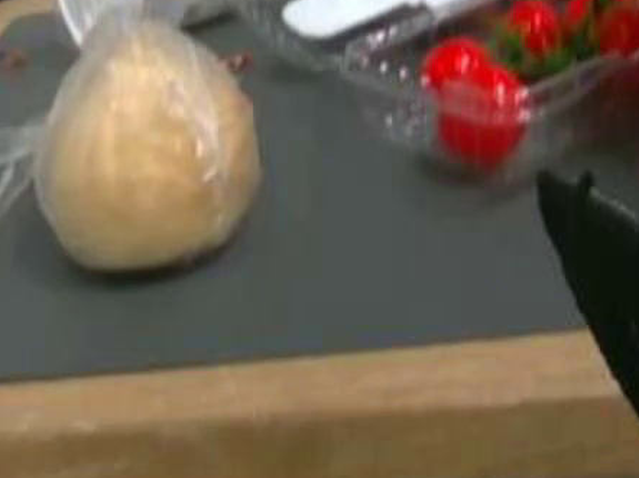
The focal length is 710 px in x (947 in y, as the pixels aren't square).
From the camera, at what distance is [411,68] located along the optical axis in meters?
0.34

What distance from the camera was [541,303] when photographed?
0.23 metres

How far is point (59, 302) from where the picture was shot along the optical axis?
23.4cm

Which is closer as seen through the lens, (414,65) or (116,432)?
(116,432)

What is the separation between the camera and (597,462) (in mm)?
205

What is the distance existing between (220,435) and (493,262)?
0.342 feet

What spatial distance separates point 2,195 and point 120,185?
3.72 inches

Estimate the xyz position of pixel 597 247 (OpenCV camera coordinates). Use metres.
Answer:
(0.040, 0.001, 0.114)

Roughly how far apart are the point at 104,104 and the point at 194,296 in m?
0.06

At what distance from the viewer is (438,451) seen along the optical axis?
0.660 ft

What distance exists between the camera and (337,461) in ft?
0.66

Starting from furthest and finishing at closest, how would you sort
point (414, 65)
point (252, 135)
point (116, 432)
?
point (414, 65)
point (252, 135)
point (116, 432)

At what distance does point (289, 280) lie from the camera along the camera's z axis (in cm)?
24.1

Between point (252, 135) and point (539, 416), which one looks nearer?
point (539, 416)

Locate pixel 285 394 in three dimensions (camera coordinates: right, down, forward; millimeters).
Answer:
(-10, 33, 201)

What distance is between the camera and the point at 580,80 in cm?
27.5

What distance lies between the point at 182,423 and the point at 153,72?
87mm

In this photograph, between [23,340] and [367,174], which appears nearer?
[23,340]

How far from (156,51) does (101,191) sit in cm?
4.0

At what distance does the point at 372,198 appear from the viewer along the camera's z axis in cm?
28.2

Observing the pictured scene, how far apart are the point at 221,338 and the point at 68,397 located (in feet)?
0.16

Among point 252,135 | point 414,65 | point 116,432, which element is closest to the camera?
point 116,432

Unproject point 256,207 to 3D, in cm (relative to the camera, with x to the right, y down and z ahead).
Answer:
(-2.5, -0.9, 27.8)
